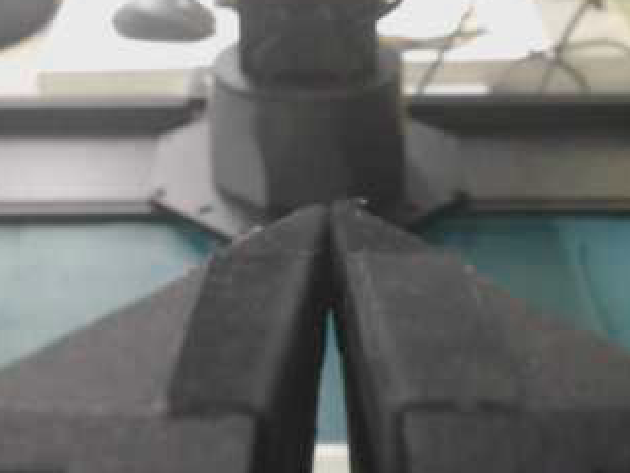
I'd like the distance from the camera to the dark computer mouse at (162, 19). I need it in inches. About 51.0 in
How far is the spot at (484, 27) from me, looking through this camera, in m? About 1.287 m
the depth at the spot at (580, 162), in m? About 0.900 m
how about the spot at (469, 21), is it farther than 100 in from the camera No
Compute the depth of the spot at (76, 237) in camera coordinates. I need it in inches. About 31.6 in
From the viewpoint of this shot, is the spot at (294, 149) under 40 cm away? No
